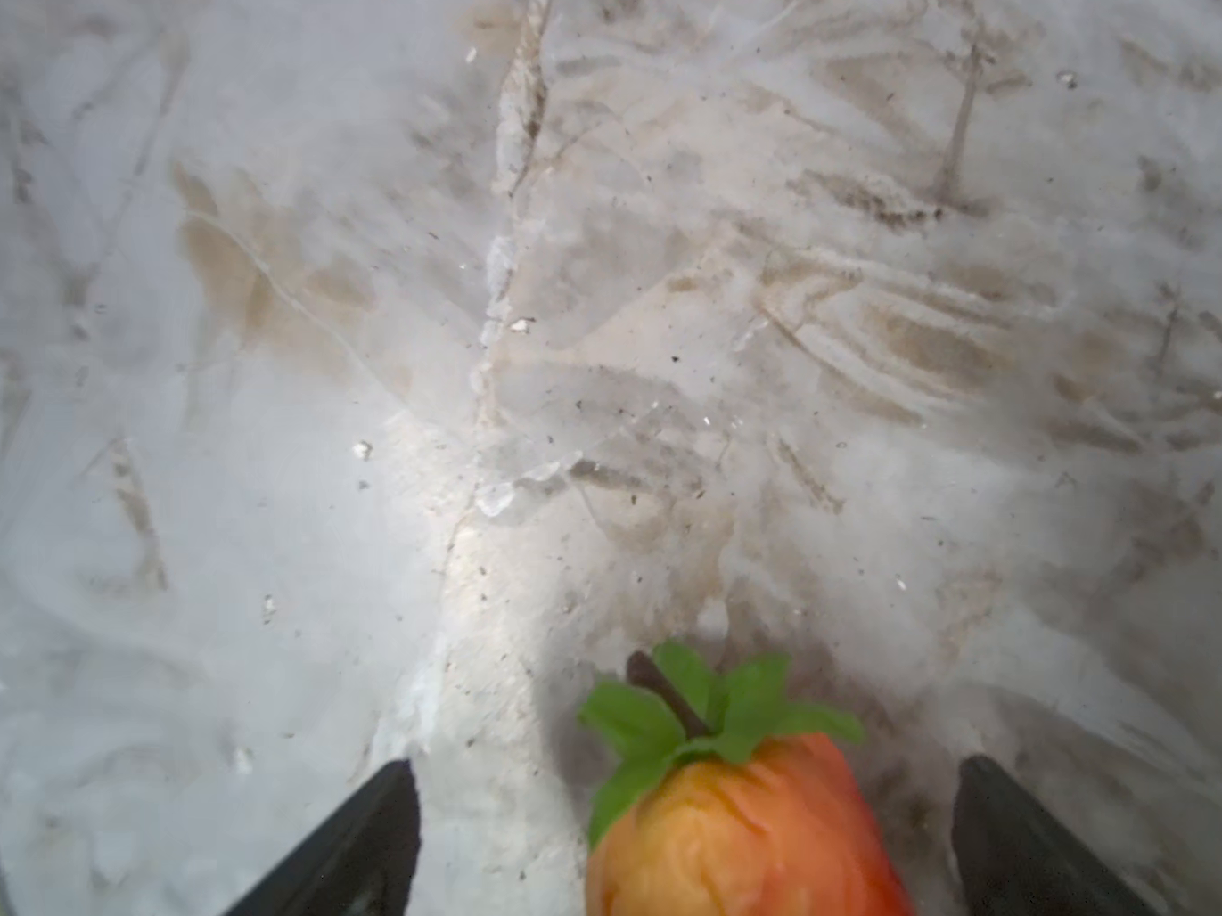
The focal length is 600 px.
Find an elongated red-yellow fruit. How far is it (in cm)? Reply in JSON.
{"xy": [745, 889], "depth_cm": 7.7}
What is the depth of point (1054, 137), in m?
0.126
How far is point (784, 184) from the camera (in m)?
0.130
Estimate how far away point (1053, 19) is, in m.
0.127
